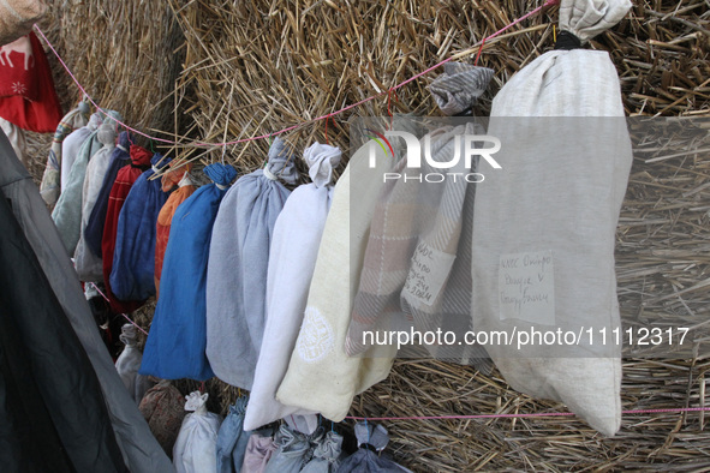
**Estimate how far from the lens the red cloth bag located at (113, 217) is. No need to be exact.**
Around 95 cm.

**In actual size, not how it looks in the picture, is the blue cloth bag located at (243, 268) or the red cloth bag located at (113, 217) bigger?**
The blue cloth bag.

**Ignore everything else; how wide is the blue cloth bag located at (243, 268)? No need to be exact.**
Around 17 cm.

**depth from camera for the beige cloth bag located at (334, 303)
No need to be exact.**
Around 60 cm.

**How long would the beige cloth bag located at (334, 303) be if I held it up to a ruler? No need to be exact.**
Around 34 cm.

**Calculate the distance from the white cloth bag located at (290, 287) to the red cloth bag located at (113, 217). No need to be exact.**
Around 50 cm.

